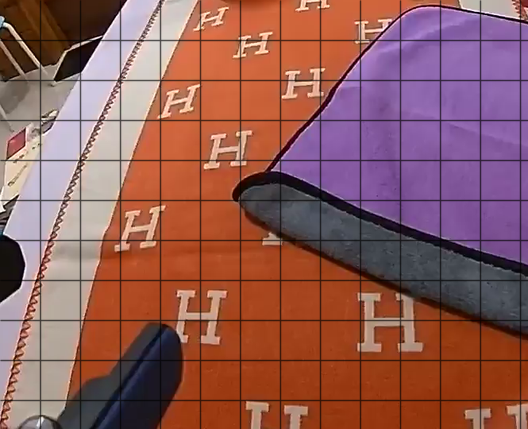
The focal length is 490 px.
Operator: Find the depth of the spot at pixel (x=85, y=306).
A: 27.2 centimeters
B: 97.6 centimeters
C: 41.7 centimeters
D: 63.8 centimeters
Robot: C
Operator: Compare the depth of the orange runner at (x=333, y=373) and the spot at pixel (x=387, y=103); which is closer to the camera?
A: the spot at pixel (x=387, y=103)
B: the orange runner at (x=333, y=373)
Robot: B
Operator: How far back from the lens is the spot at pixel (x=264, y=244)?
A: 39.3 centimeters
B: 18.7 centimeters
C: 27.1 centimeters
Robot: A
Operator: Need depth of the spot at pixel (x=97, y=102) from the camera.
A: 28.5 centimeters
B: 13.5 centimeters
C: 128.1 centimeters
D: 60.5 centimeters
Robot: D
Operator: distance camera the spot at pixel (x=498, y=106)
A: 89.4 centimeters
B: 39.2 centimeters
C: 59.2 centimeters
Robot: B
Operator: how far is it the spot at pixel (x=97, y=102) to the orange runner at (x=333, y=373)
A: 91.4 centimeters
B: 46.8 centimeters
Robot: B
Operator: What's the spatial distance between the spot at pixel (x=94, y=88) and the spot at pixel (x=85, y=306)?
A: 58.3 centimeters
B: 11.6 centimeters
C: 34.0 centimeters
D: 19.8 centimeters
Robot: C
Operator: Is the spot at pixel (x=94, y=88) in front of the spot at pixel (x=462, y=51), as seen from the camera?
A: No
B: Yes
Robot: A
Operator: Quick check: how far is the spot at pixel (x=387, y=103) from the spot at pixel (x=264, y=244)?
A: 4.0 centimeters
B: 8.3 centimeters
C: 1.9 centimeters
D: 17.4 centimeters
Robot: D
